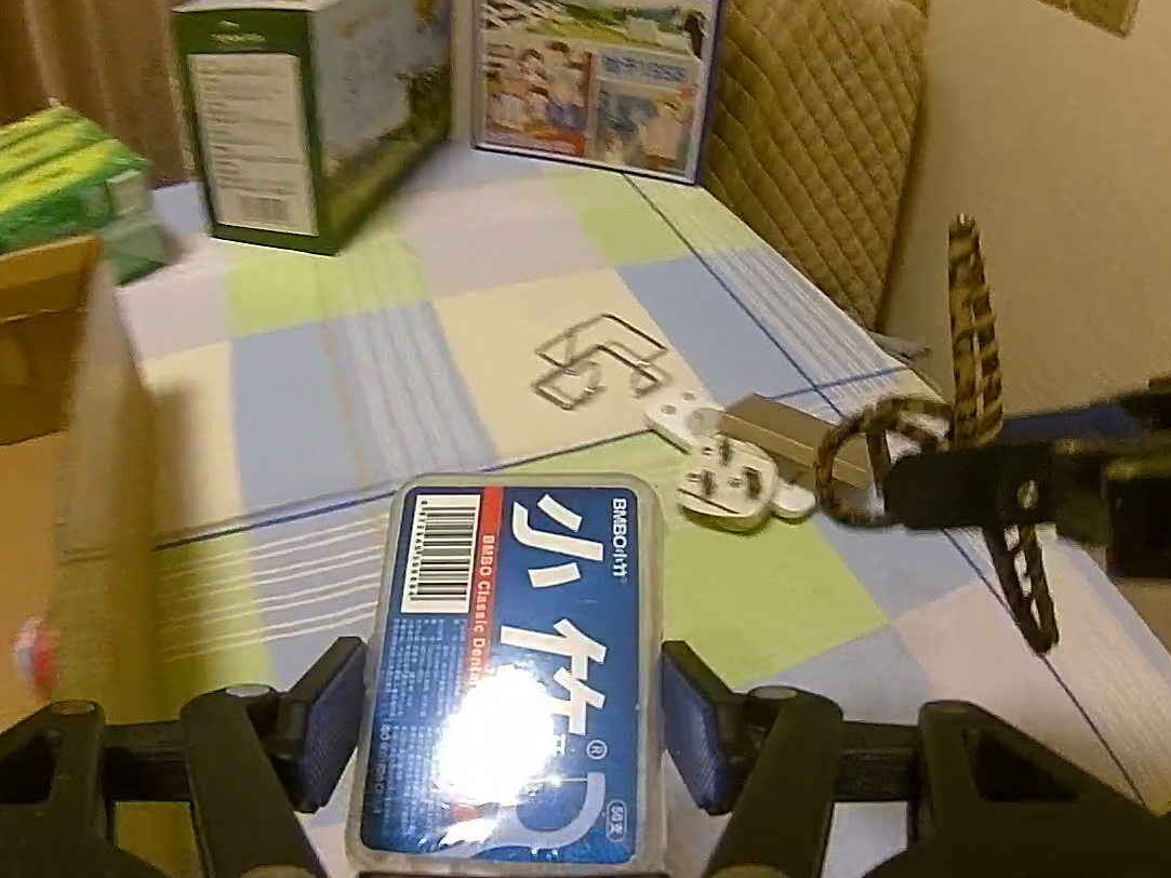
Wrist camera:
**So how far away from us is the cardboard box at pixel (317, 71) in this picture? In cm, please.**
About 50.9 centimeters

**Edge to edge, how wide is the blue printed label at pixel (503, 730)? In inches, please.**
About 1.8 inches

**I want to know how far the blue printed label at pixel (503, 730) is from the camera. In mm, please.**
About 134 millimeters

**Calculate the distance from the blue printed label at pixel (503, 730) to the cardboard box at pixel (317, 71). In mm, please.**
About 510 millimeters

